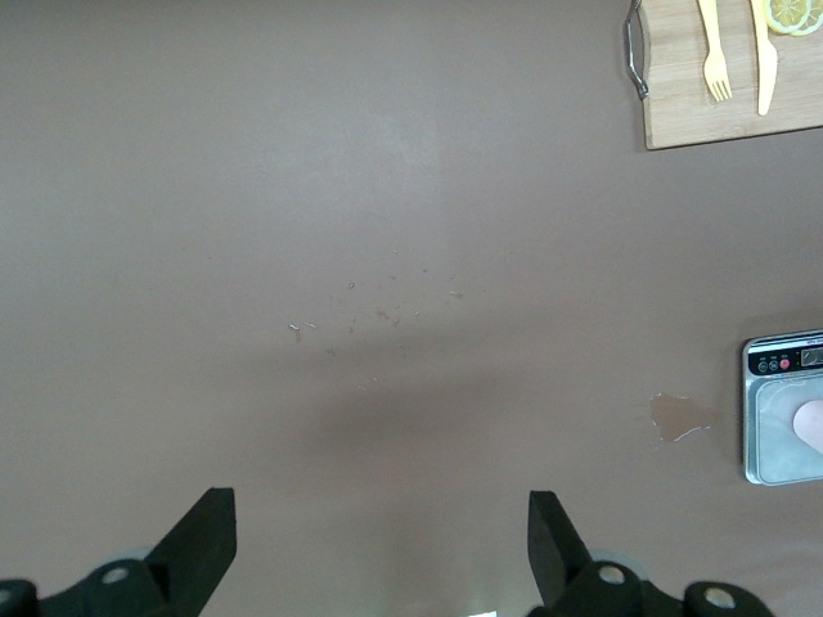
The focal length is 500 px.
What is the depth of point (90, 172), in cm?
57.1
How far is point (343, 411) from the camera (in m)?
0.639
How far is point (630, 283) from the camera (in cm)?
62.9
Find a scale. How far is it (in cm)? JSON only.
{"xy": [781, 365], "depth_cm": 63.8}
